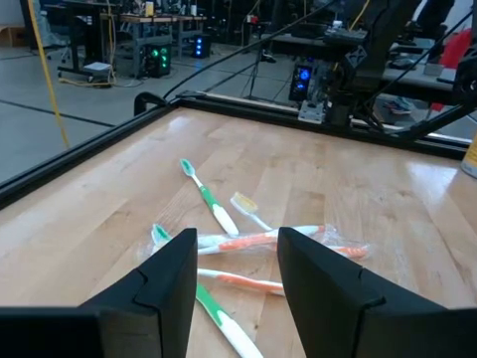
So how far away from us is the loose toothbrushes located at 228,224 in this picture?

about 36.9 centimeters

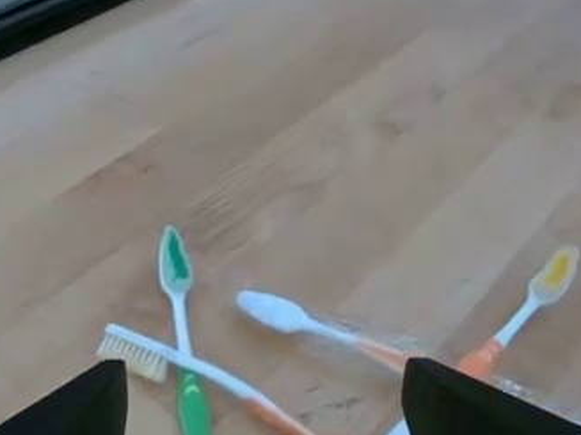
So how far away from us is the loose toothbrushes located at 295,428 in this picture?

about 23.2 centimeters

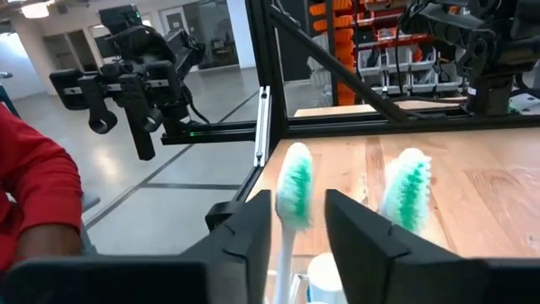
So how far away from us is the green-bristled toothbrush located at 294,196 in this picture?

about 11.7 centimeters

